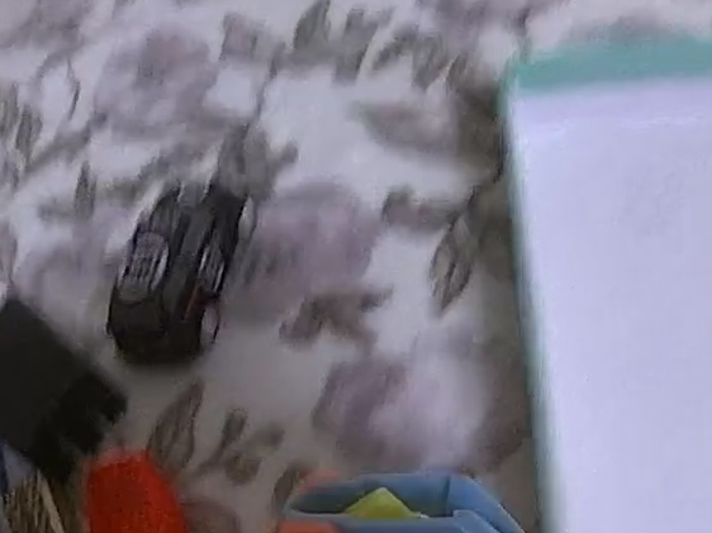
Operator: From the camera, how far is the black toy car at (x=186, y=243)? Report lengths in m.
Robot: 0.236
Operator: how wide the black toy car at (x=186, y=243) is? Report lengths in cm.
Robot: 3.3
